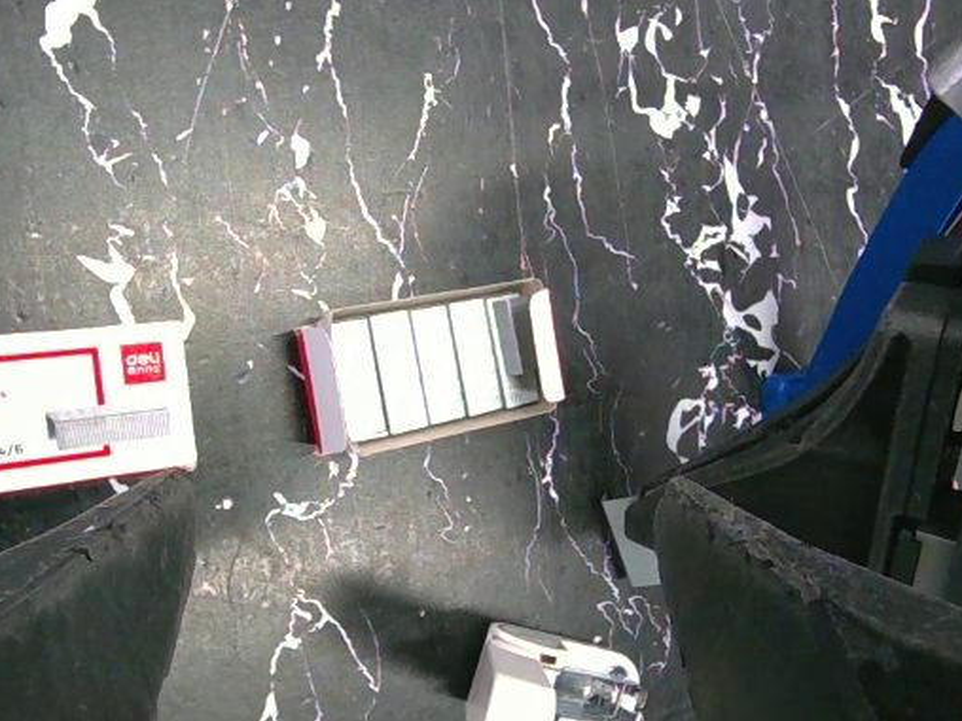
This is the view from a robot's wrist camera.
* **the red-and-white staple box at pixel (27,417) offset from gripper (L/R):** 94 millimetres left
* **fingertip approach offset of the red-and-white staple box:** 37 millimetres
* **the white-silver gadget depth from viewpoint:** 193 millimetres
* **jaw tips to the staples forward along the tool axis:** 82 millimetres
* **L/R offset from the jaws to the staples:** 2 millimetres right
